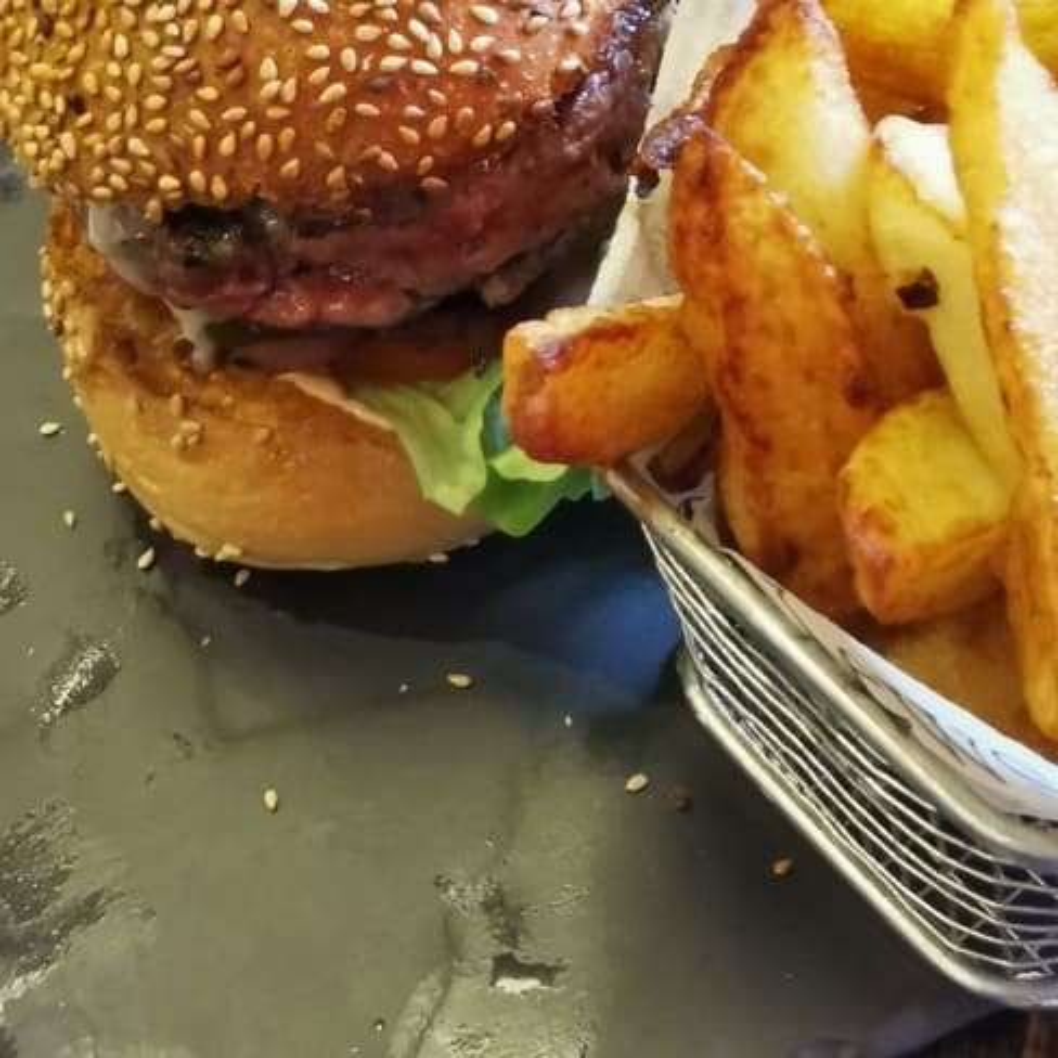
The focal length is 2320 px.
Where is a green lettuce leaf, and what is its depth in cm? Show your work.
Location: (473, 452)
Opposite edges: (358, 386), (551, 508)
Size in pixels = √((551 - 358)² + (508 - 386)²) = 228 px
True size ≈ 4.0 cm
Depth = focal length × true size / size in pixels = 2320 × 4.0 / 228 = 40.7 cm
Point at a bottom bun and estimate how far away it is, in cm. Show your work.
Location: (230, 436)
Opposite edges: (44, 298), (421, 558)
Size in pixels = √((421 - 44)² + (558 - 298)²) = 458 px
True size ≈ 8.4 cm
Depth = focal length × true size / size in pixels = 2320 × 8.4 / 458 = 42.6 cm
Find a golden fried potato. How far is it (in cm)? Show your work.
Location: (770, 365)
Opposite edges: (710, 131), (827, 612)
Size in pixels = √((827 - 710)² + (612 - 131)²) = 495 px
True size ≈ 6.5 cm
Depth = focal length × true size / size in pixels = 2320 × 6.5 / 495 = 30.5 cm
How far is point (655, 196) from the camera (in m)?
0.344
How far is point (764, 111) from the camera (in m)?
0.310
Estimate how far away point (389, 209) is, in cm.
39.1
